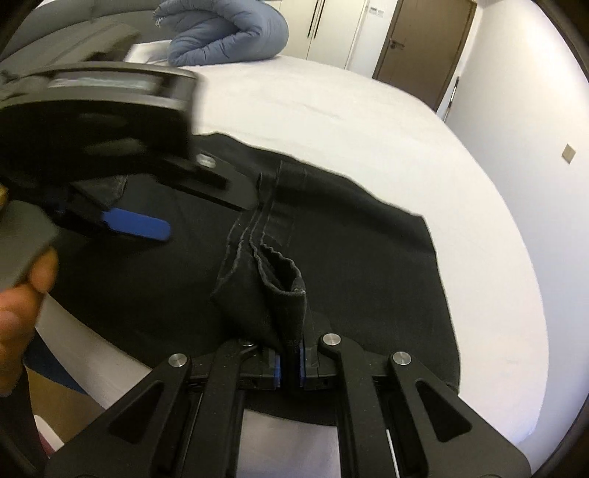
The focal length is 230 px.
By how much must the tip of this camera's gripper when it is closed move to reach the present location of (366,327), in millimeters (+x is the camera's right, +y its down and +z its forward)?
(48, 21, 1)

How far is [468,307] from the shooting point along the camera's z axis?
16.0cm

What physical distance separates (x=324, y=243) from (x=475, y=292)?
0.18 m

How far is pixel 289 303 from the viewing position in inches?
3.25

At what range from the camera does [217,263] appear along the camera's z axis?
13.7cm

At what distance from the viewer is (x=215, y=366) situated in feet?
0.20

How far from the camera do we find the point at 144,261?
5.00 inches

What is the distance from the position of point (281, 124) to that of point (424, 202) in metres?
0.23

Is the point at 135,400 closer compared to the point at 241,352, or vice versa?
the point at 135,400

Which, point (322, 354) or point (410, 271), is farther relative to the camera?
point (410, 271)

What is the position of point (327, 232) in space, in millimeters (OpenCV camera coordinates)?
(31, -3, 176)

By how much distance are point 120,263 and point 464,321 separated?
0.924 ft

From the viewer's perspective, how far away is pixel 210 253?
5.55 inches

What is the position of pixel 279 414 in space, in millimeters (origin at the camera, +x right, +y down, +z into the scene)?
(-4, 96, 95)

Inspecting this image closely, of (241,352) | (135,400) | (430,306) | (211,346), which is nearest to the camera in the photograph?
(135,400)

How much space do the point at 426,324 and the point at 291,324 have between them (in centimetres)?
12.0

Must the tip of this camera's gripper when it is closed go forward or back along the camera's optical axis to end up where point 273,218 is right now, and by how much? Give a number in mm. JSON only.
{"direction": "forward", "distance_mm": 45}

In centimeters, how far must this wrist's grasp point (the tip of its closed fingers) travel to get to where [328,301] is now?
2.6

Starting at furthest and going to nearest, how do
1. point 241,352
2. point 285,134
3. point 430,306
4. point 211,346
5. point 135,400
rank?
point 285,134 → point 430,306 → point 211,346 → point 241,352 → point 135,400

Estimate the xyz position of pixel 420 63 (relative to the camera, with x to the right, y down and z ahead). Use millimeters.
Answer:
(1473, -1922, 1631)

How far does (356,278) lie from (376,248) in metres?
0.04

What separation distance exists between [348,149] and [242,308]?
282 millimetres

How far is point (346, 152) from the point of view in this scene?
0.949 feet

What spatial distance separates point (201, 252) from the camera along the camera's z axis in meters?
0.14

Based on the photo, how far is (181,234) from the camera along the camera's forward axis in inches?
5.70

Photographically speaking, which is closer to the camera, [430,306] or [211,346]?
[211,346]

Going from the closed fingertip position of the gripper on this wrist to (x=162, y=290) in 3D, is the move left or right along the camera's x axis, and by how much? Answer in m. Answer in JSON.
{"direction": "left", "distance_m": 0.077}
